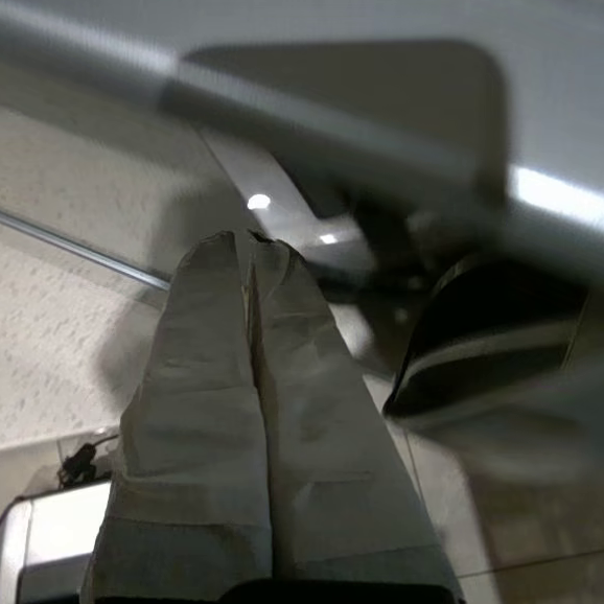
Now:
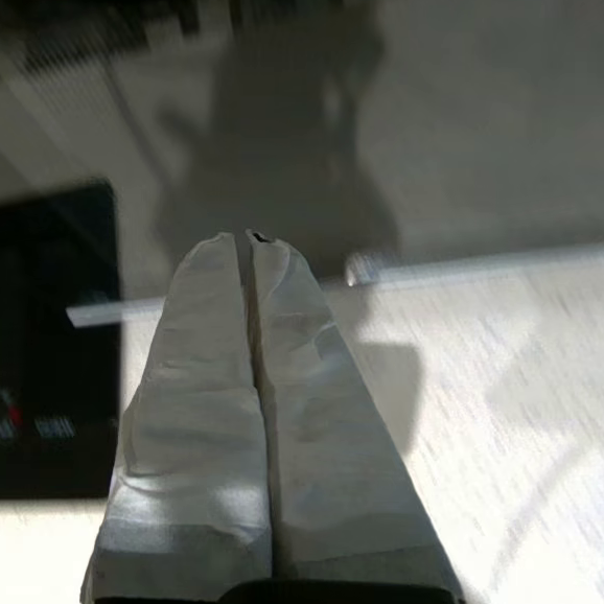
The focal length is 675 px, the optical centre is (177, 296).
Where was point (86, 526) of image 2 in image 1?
out of view
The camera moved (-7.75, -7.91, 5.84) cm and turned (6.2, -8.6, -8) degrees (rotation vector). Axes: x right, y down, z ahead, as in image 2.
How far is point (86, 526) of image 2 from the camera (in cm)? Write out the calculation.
In image 1: out of view, so can't triangulate
Depth ≈ 35.1 cm
